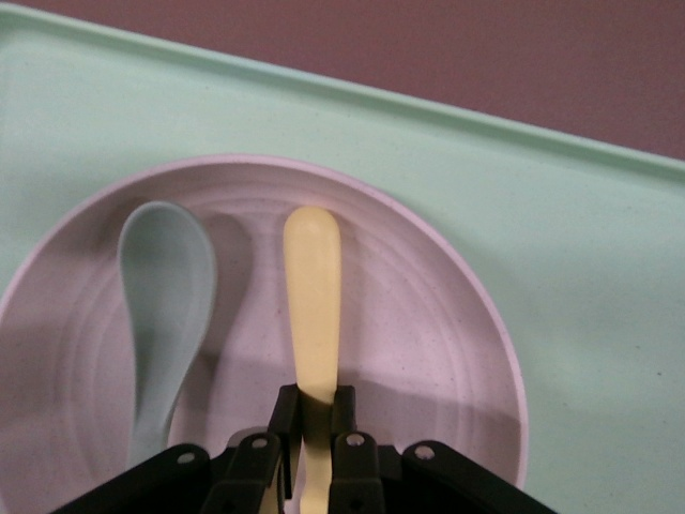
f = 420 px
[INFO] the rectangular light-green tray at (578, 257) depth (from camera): 16.1 centimeters.
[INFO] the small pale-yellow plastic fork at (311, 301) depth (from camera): 14.6 centimeters.
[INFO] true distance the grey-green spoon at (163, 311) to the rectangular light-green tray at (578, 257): 16.1 centimeters.
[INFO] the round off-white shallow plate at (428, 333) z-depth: 16.3 centimeters.
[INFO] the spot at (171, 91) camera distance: 16.5 centimeters.
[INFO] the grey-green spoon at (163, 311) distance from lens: 15.5 centimeters.
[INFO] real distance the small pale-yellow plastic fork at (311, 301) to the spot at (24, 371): 11.8 centimeters.
